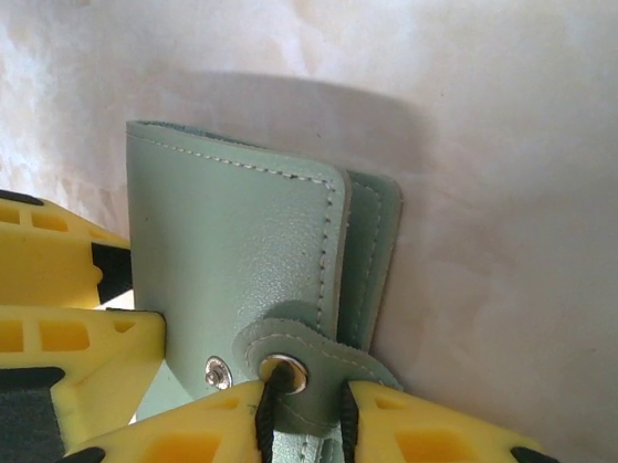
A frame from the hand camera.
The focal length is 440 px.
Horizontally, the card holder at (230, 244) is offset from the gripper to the left.
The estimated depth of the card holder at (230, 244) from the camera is nine centimetres.
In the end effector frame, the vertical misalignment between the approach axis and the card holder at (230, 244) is three centimetres up.
